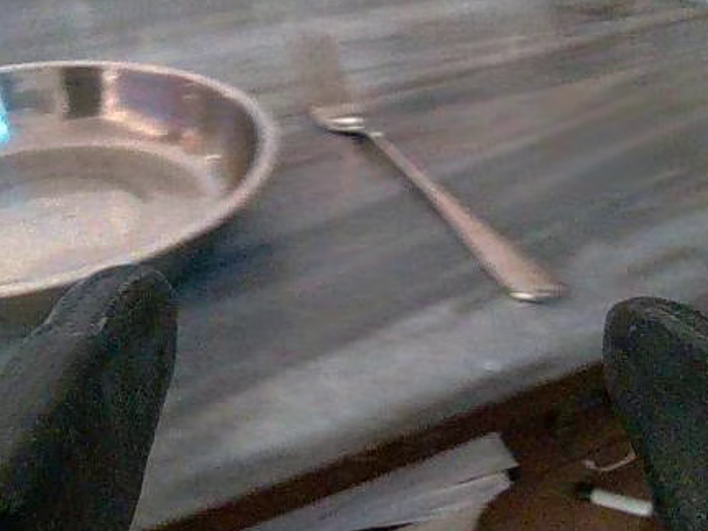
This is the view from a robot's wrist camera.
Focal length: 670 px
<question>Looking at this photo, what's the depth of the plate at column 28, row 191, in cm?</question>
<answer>The plate at column 28, row 191 is at a depth of 22.7 centimetres.</answer>
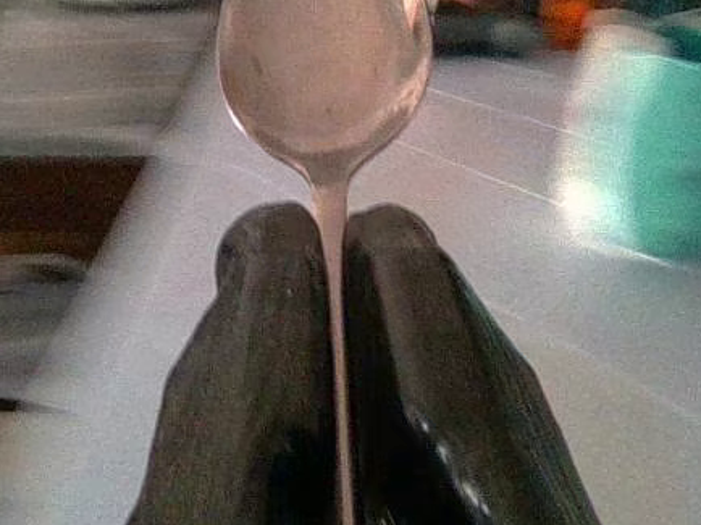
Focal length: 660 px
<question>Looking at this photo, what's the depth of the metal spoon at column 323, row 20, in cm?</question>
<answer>The metal spoon at column 323, row 20 is at a depth of 12.1 centimetres.</answer>
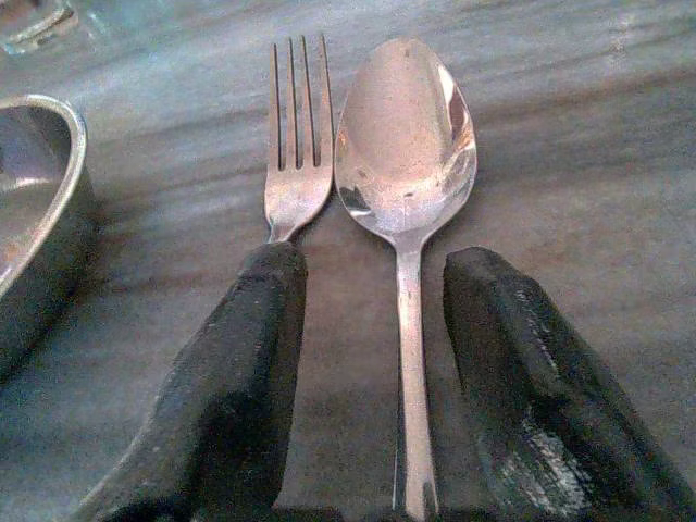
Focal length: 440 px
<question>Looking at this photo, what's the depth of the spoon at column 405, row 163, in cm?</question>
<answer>The spoon at column 405, row 163 is at a depth of 13.3 centimetres.</answer>
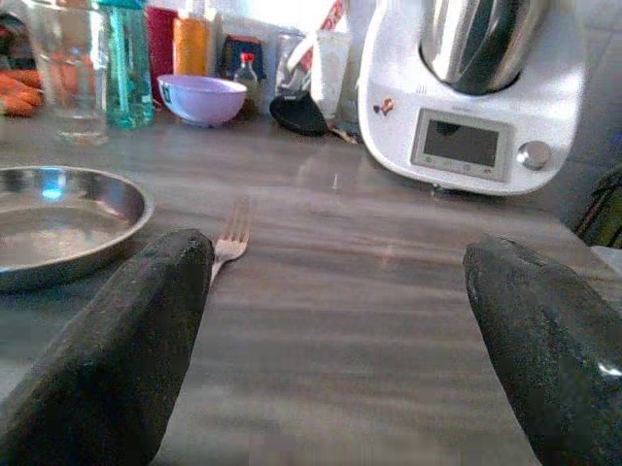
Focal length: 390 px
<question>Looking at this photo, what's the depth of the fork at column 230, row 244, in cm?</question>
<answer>The fork at column 230, row 244 is at a depth of 30.9 centimetres.</answer>
